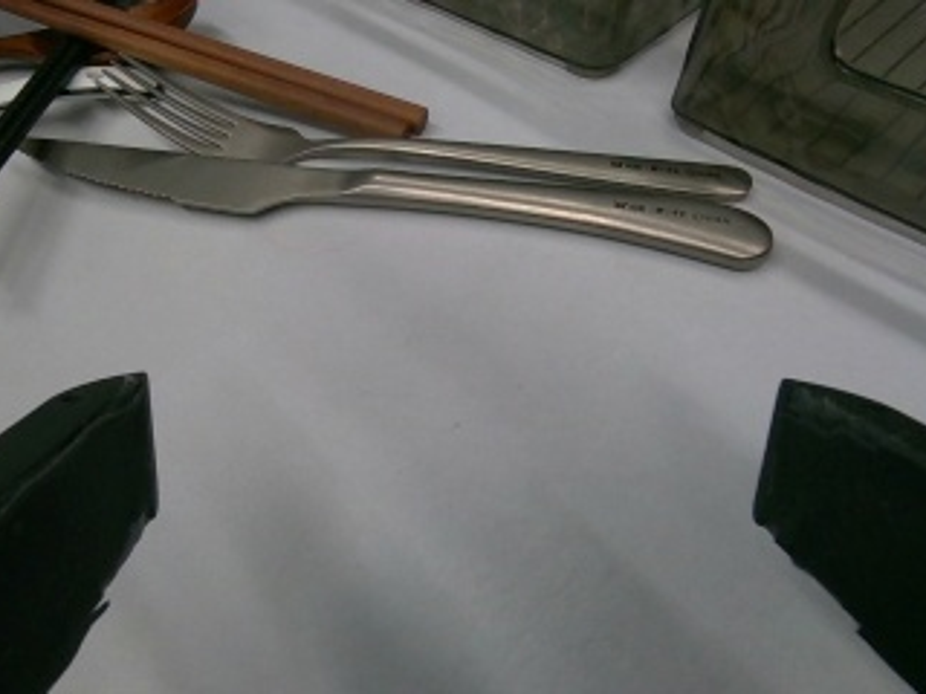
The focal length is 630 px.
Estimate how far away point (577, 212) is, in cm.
16.5
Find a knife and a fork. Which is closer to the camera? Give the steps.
Knife: pixel (698, 229), depth: about 15.8 cm
Fork: pixel (201, 125), depth: about 20.6 cm
Compare the depths: 15.8 < 20.6
Closer: knife
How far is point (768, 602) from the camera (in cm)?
11.1
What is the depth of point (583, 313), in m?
0.15
